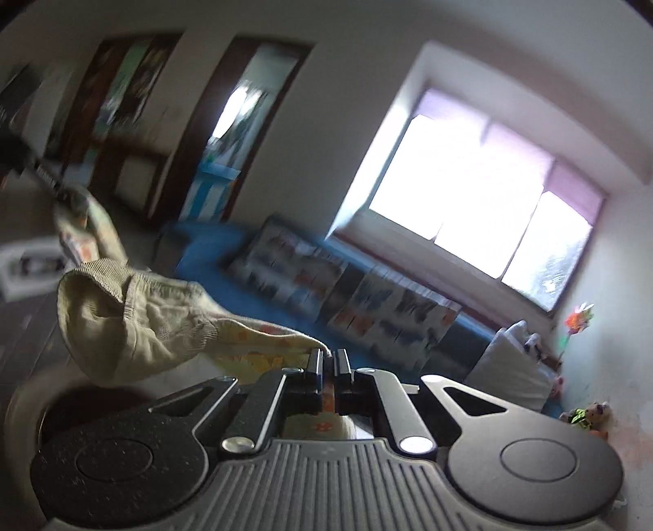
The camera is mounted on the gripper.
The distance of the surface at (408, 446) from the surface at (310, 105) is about 2.35 m.
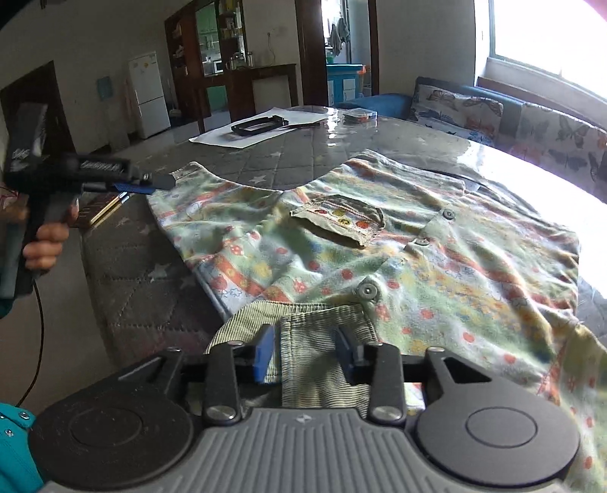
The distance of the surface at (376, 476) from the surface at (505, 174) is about 0.50 m.
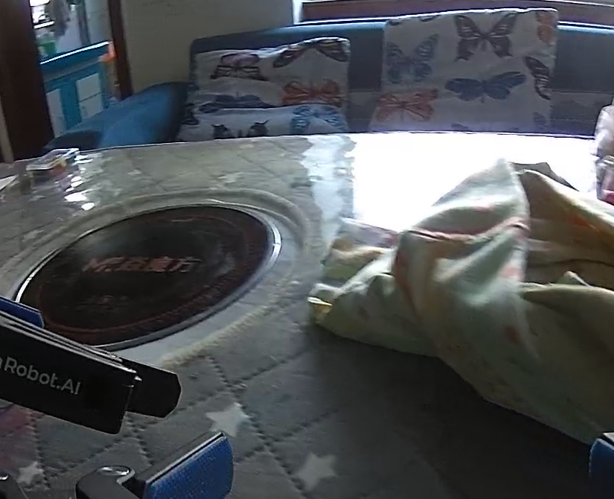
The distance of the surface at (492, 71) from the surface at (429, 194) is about 1.45 m.
